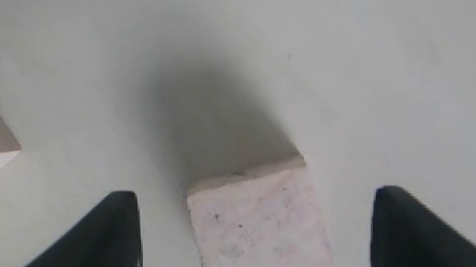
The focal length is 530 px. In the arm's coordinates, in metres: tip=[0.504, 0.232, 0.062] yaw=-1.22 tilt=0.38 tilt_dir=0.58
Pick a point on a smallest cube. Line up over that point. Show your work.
Smallest cube: pixel (262, 236)
Where the gripper would land: (265, 192)
Error right in the picture ≈ -0.001 m
Error up in the picture ≈ -0.014 m
Picture right, in the arm's axes = (cos(yaw), sin(yaw)) = (cos(-1.22), sin(-1.22)) = (0.344, -0.939)
Picture up, in the arm's axes = (-sin(yaw), cos(yaw)) = (0.939, 0.344)
Move = error right × picture right + error up × picture up = -0.001 × (0.344, -0.939) + (-0.014) × (0.939, 0.344) = (-0.013, -0.004) m
Target = tip + move = (0.504, 0.232) + (-0.013, -0.004) = (0.491, 0.228) m
Length of the move = √((-0.013)² + (-0.004)²) = 0.014 m
Lined up to begin with (within 0.02 m)? 0.014 < 0.02, so yes
